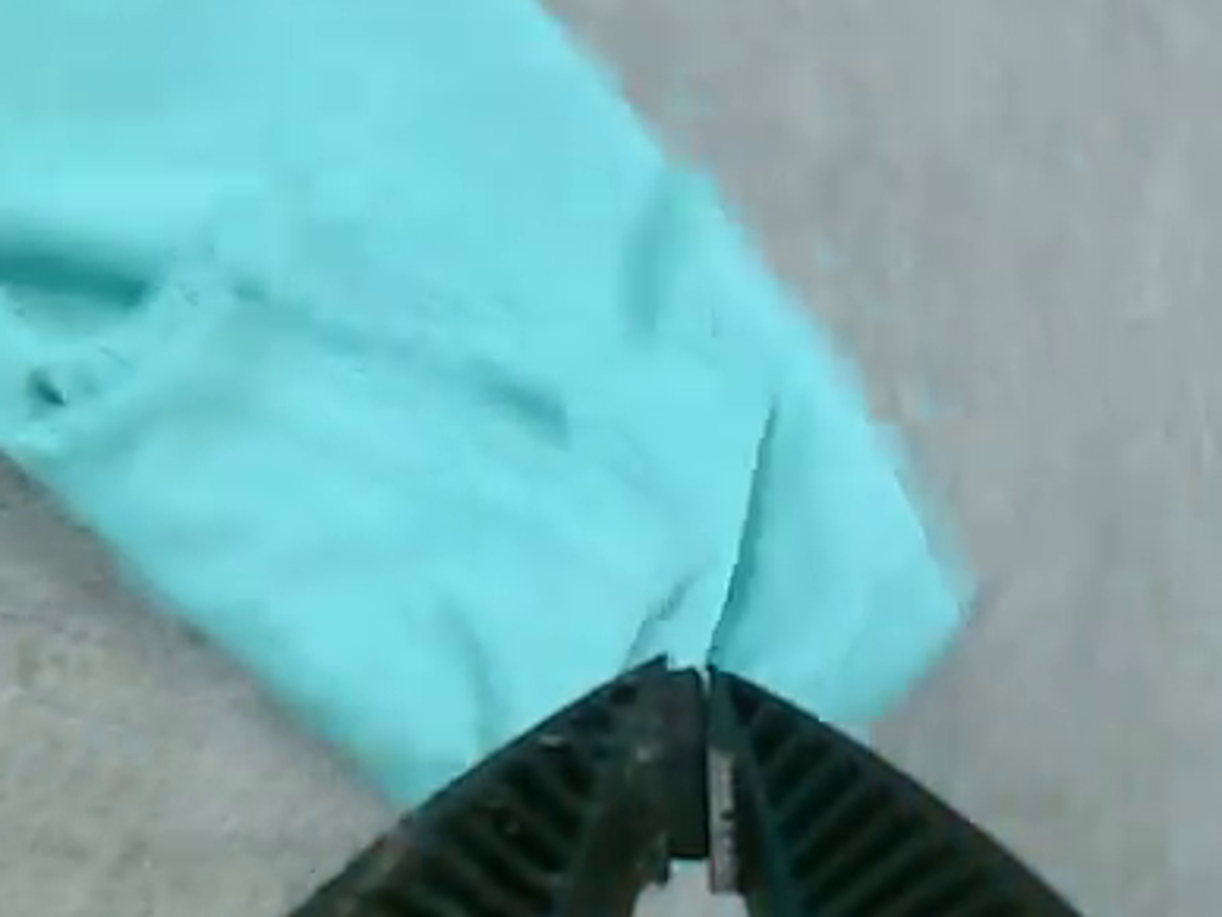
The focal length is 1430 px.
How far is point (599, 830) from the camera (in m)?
0.11
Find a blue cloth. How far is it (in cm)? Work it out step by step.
Position in the image: (234, 206)
Endpoints: (57, 496), (568, 42)
Size in pixels = sqrt((568 - 57)^2 + (496 - 42)^2) = 684 px
Physical size: about 12.7 cm
Depth = focal length * physical size / size in pixels = 1430 * 12.7 / 684 = 26.6 cm
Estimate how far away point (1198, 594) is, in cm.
35.7
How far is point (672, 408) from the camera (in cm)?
29.7
